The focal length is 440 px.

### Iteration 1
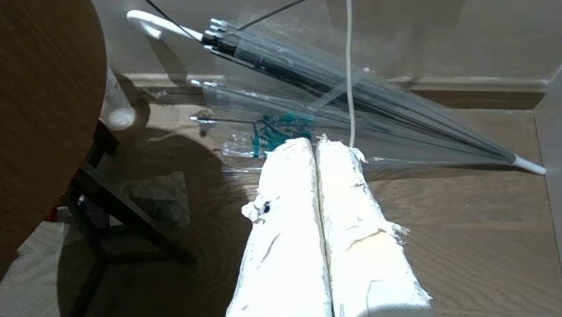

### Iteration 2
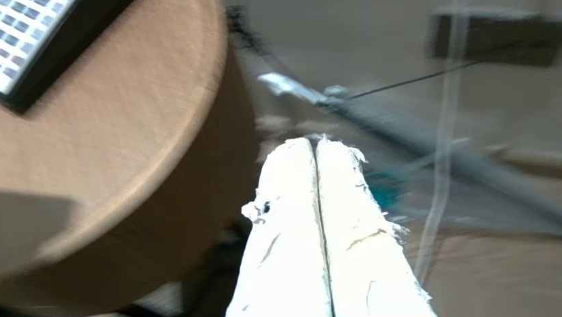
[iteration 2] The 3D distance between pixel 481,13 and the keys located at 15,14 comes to 53 centimeters.
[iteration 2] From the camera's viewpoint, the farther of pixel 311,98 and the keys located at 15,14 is pixel 311,98.
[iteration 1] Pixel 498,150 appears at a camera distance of 73 centimeters.
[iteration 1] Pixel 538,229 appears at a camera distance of 72 centimeters.
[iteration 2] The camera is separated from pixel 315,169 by 10 centimeters.
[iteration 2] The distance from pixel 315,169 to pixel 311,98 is 72 centimeters.
